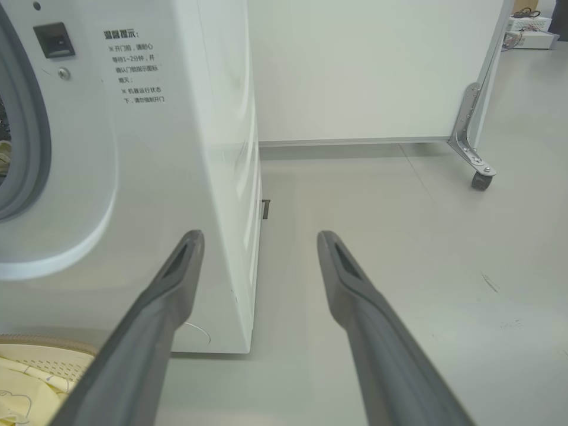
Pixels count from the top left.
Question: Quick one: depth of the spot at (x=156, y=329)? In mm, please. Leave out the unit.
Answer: 65

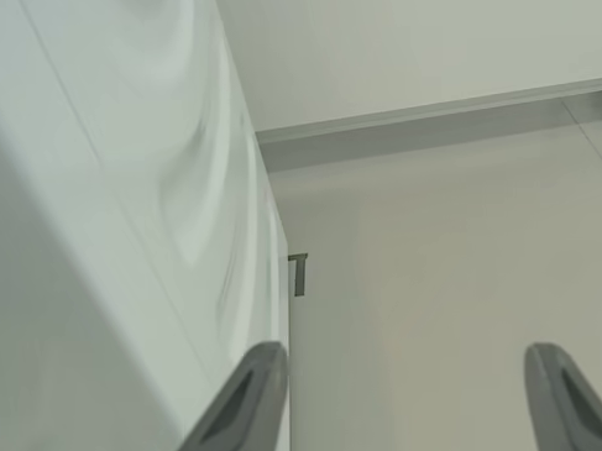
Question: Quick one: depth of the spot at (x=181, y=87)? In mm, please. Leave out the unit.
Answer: 425

